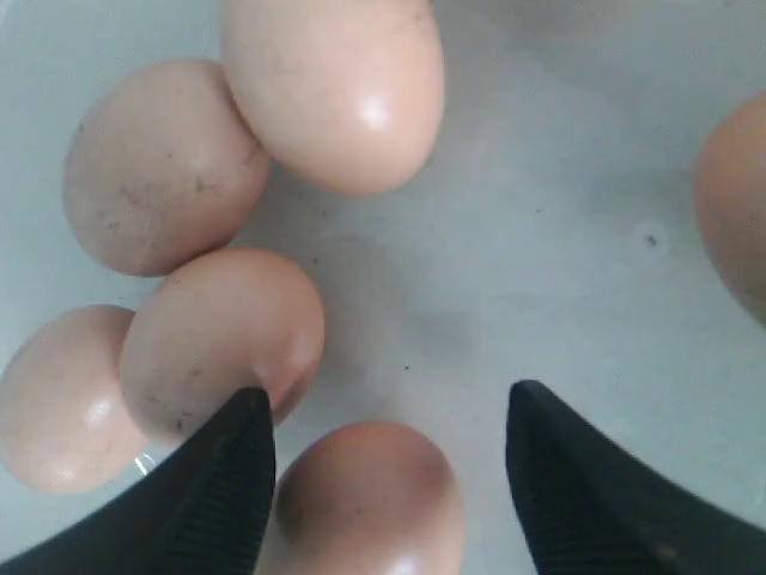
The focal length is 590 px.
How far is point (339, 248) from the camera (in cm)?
15.5
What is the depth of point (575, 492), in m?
0.08
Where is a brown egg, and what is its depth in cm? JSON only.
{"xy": [70, 436], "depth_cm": 14.7}
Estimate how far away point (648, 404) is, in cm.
12.7
